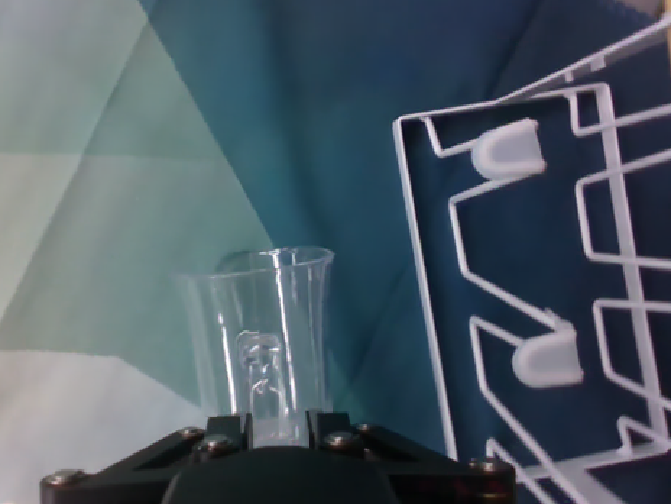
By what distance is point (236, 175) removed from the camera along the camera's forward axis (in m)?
0.392

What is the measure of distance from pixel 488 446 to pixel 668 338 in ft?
0.426

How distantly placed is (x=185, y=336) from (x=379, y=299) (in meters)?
0.121

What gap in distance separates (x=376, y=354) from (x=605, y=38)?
0.237 meters

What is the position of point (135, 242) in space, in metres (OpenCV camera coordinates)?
(-0.121, -0.006, 0.389)

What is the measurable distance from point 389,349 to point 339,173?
11.3 cm

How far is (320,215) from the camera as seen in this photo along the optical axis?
15.71 inches

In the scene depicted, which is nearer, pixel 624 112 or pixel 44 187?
pixel 44 187

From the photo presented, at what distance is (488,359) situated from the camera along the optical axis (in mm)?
412

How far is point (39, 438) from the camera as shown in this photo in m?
0.390

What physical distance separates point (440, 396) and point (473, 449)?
0.129 ft

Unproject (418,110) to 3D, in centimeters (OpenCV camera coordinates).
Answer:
(5.0, -8.6, 40.1)

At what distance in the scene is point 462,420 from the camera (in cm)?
41.3

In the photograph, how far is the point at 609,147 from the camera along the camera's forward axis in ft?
1.343

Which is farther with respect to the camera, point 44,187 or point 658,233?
point 658,233

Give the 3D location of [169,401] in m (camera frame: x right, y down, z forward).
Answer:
(-0.102, 0.092, 0.397)

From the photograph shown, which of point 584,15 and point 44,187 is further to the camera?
point 584,15

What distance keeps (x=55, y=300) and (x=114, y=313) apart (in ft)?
0.119

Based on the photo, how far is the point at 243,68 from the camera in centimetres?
38.9

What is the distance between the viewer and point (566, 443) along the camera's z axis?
0.419m

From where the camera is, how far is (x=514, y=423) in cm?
41.3
